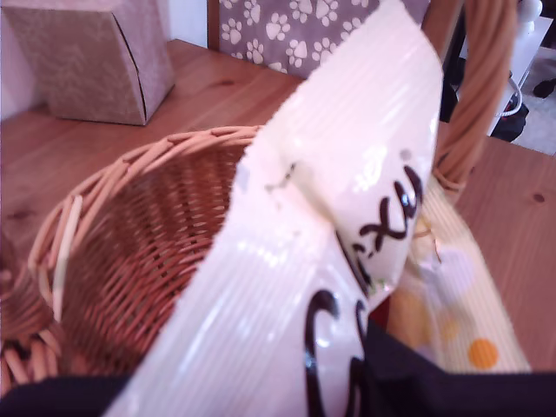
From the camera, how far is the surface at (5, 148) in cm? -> 40.7 centimetres
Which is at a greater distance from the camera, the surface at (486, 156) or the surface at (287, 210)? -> The surface at (486, 156)
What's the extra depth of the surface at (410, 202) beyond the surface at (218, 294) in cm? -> 2.2 centimetres
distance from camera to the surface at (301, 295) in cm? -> 7.1 centimetres
